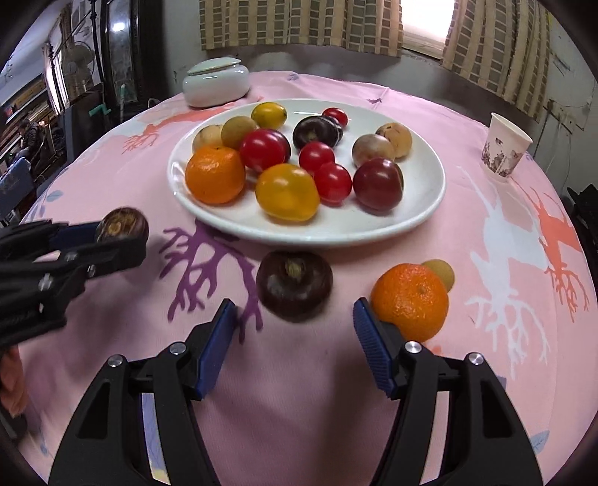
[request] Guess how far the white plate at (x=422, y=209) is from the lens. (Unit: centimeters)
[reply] 13.8 centimeters.
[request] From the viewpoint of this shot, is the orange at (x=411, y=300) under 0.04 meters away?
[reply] No.
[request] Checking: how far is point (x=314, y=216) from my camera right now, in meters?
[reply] 0.164 meters.
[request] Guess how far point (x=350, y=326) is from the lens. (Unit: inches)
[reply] 4.8 inches.
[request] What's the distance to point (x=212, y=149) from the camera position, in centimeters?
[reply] 15.1 centimeters.
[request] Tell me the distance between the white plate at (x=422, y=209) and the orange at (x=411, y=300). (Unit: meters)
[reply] 0.071 meters.
